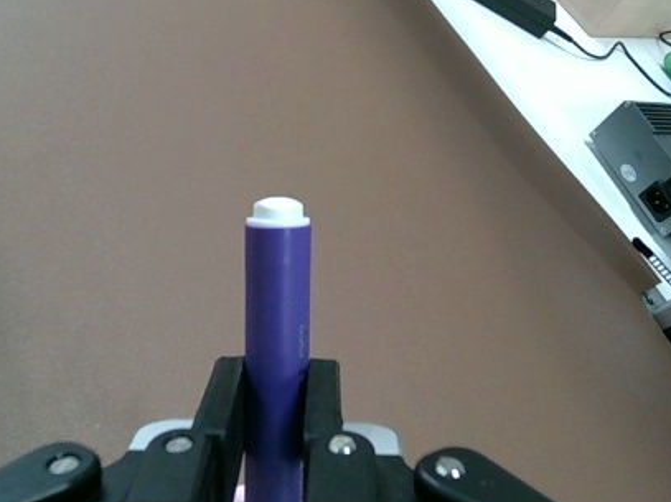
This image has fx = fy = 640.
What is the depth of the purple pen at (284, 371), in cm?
15.4
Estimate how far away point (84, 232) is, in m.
0.33
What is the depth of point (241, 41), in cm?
47.6
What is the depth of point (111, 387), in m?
0.28
